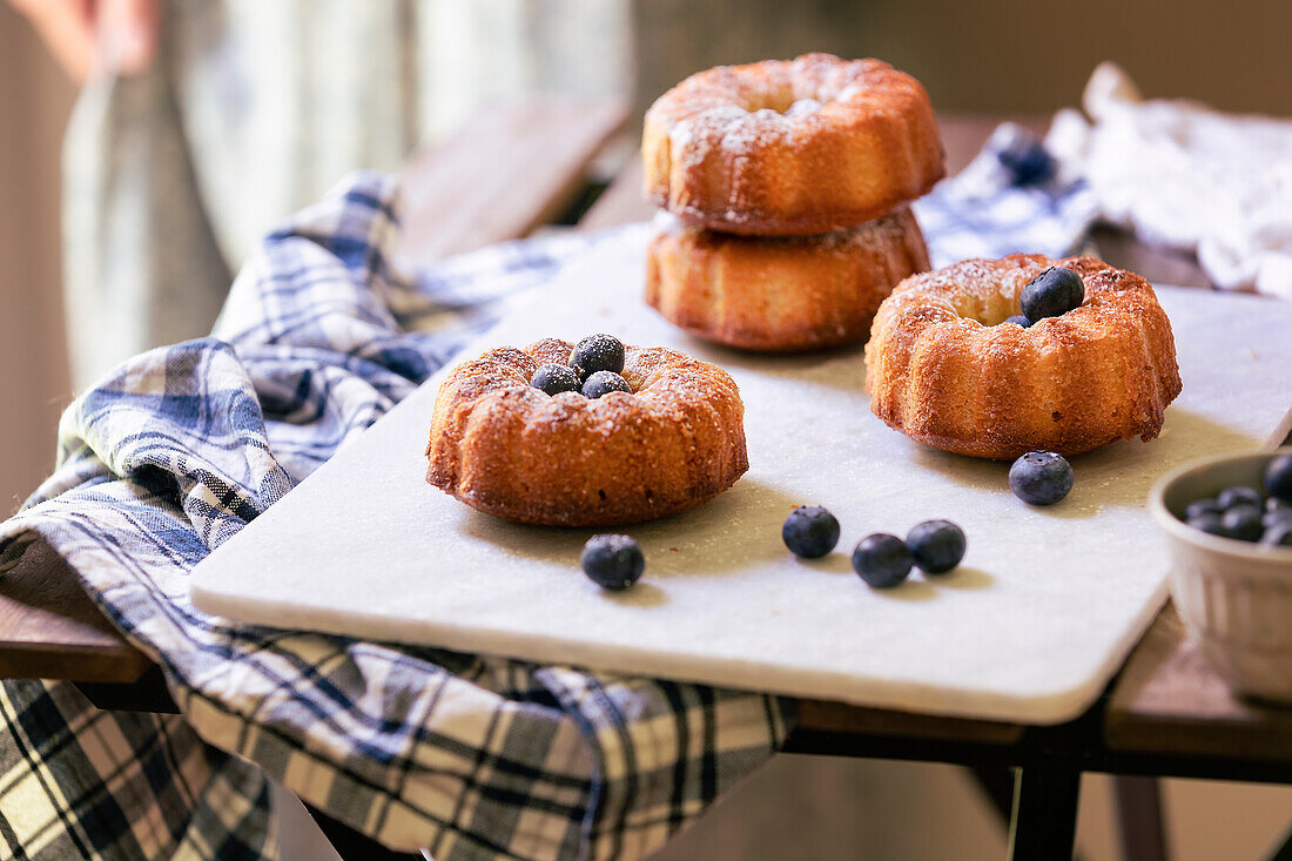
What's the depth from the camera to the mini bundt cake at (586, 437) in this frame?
roughly 58.4 cm
